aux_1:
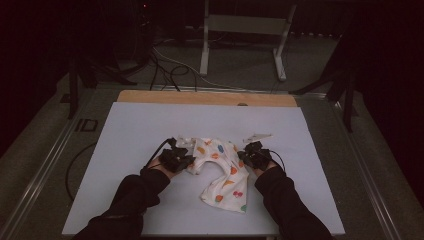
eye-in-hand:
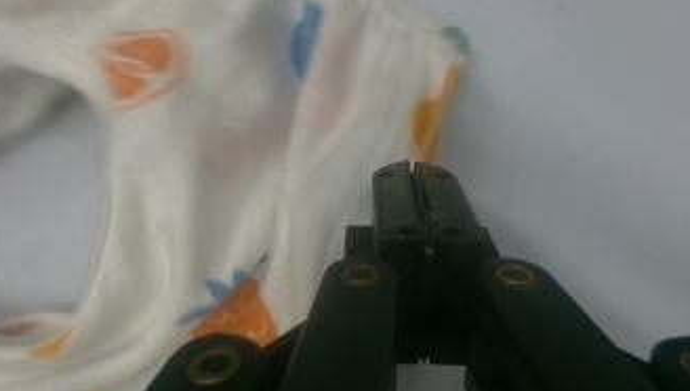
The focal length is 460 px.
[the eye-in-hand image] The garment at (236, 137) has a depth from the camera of 13 centimetres.
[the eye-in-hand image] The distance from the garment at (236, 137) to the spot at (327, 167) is 3 centimetres.
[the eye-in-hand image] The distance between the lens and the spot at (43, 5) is 14 centimetres.
